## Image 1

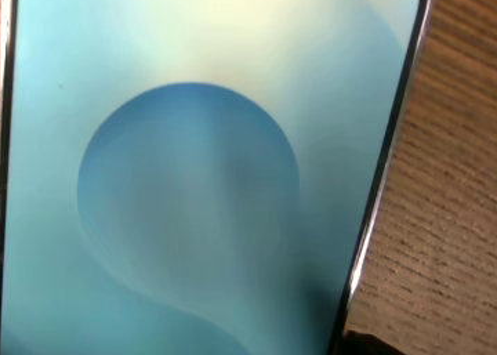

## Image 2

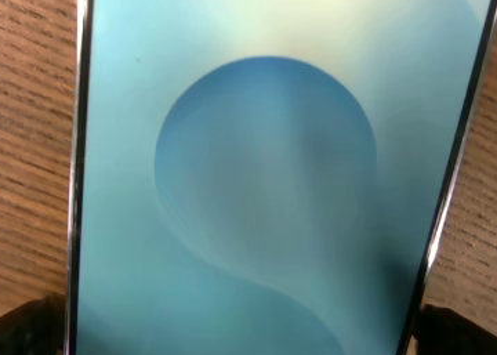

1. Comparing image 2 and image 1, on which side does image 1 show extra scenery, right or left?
Right.
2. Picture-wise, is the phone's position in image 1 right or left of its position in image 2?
Left.
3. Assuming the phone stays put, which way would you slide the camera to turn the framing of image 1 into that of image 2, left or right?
Left.
